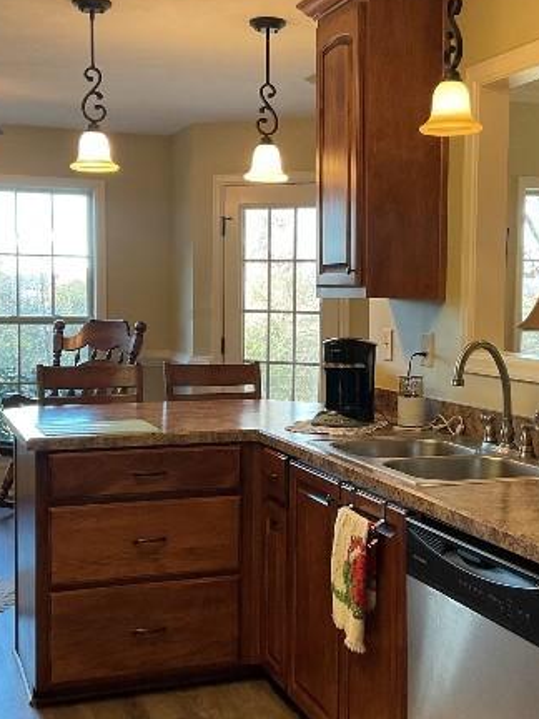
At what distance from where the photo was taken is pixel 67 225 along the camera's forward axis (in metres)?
7.01

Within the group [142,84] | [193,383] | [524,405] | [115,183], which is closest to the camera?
[524,405]

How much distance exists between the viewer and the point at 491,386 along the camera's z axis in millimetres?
3210

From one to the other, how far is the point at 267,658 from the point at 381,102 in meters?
1.88

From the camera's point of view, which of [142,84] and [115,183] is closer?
[142,84]

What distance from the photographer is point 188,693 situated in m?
3.40

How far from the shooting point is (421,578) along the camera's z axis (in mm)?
2297

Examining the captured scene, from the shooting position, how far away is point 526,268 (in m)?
5.24

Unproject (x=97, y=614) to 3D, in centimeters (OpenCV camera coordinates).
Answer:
(-54, 80, 328)

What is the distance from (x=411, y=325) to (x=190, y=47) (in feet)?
5.61

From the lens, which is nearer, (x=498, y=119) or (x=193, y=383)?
(x=498, y=119)

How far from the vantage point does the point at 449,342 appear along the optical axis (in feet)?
11.5

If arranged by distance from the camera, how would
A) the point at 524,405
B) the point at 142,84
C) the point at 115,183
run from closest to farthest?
the point at 524,405, the point at 142,84, the point at 115,183

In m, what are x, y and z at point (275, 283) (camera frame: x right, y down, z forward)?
(0.04, -0.47, 6.42)

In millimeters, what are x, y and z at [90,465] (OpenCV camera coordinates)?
(-551, 327, 3231)

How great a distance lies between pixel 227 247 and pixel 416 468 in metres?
3.73

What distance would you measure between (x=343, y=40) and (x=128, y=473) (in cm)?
163

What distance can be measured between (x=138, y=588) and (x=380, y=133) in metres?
1.68

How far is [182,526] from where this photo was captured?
335cm

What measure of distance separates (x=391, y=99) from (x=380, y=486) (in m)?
1.52

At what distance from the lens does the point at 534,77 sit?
10.4ft

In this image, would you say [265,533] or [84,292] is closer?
[265,533]

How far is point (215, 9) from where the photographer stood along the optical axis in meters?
3.95
